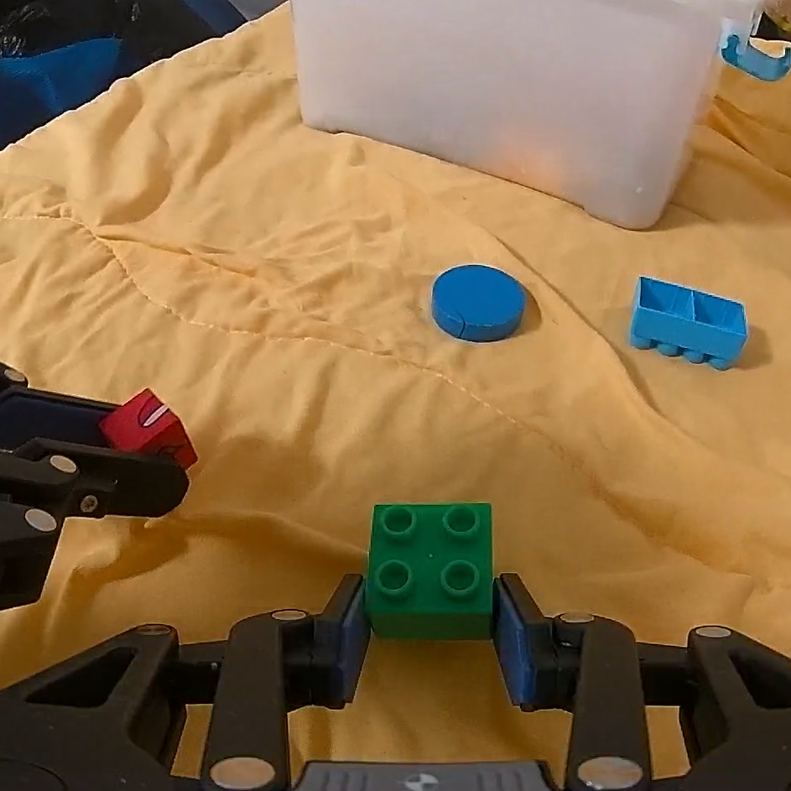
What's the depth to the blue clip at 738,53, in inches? I'd say 9.2 inches.
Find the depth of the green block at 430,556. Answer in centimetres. Close to 13.6 centimetres.
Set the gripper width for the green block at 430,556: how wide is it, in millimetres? Close to 27 millimetres.
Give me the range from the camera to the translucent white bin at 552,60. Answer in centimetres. Looks like 26.1 centimetres.
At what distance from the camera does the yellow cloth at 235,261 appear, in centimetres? I'd say 27.0 centimetres.
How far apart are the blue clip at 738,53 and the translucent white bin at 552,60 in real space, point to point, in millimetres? 94 millimetres or so.
